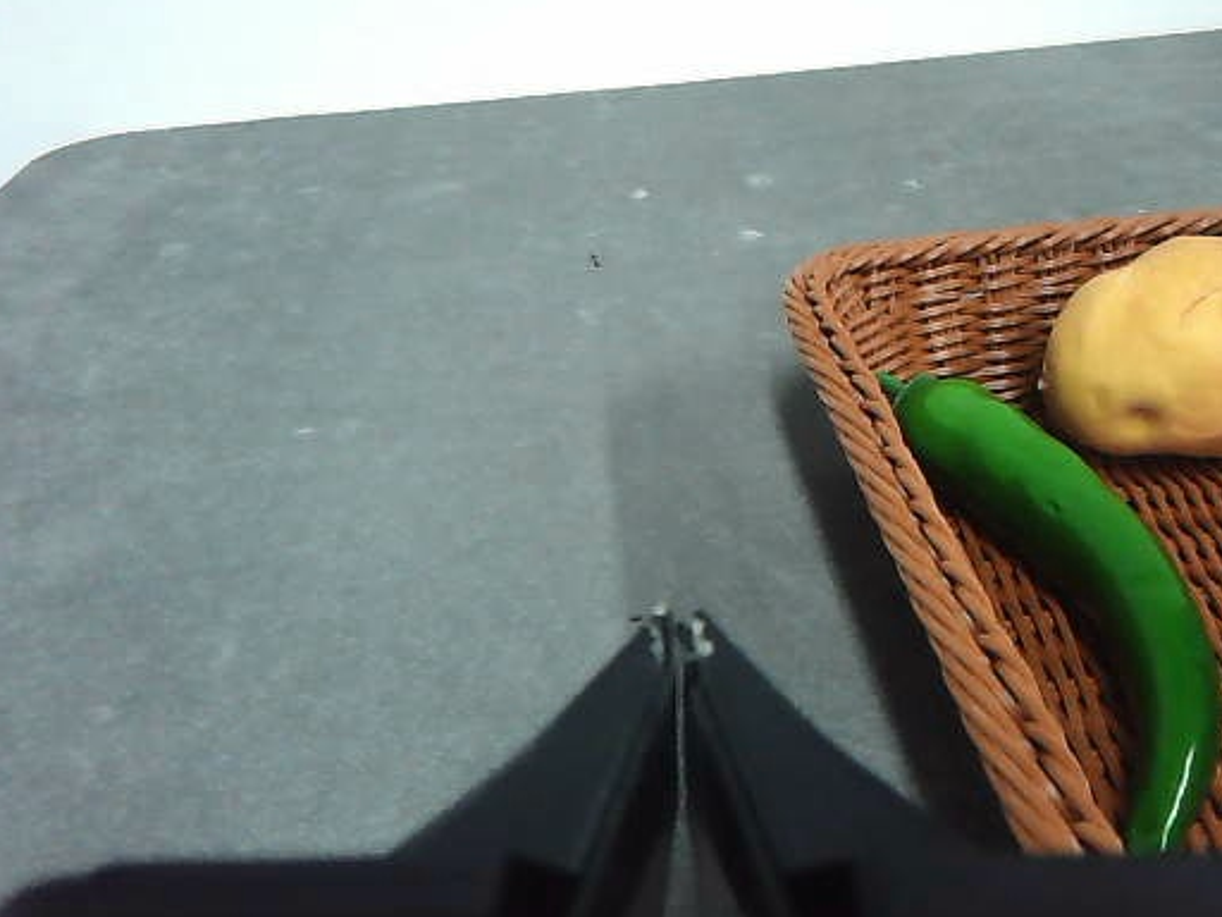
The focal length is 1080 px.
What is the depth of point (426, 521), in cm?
34.1
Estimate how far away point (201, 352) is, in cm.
44.0
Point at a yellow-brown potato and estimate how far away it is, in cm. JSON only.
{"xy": [1199, 349], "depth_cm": 29.2}
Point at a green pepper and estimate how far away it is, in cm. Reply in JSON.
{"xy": [986, 457], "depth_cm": 29.2}
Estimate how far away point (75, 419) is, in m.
0.403
